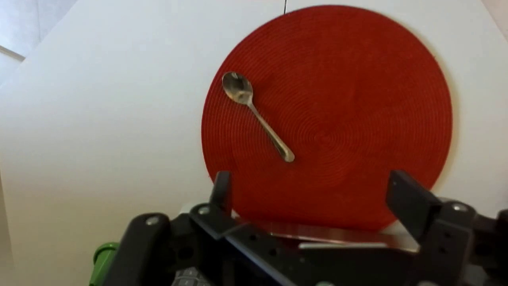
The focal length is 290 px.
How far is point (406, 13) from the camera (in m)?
0.393
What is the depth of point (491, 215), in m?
0.462
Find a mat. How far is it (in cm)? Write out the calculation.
Position in the image: (327, 119)
Edge pixels: (204, 103), (452, 128)
Span in pixels = √((452 - 204)² + (128 - 103)²) = 249 px
Physical span ≈ 36.7 cm
Distance = focal length · physical span / span in pixels = 290 · 36.7 / 249 = 42.7 cm
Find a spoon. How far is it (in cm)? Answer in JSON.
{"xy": [260, 119], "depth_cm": 43.6}
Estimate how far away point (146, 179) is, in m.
0.478
